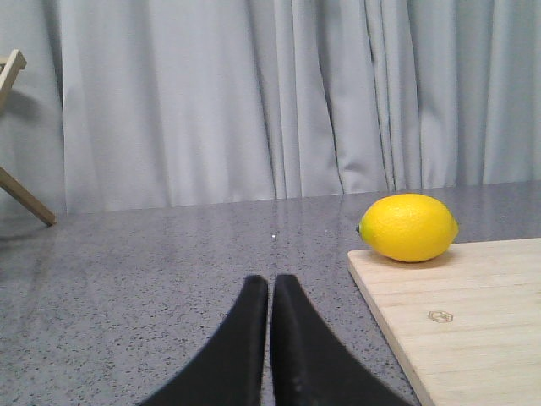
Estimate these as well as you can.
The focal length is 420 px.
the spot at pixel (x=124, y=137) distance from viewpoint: 72.2 centimeters
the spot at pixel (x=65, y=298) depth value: 42.3 centimeters
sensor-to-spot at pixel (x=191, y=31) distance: 69.8 centimeters
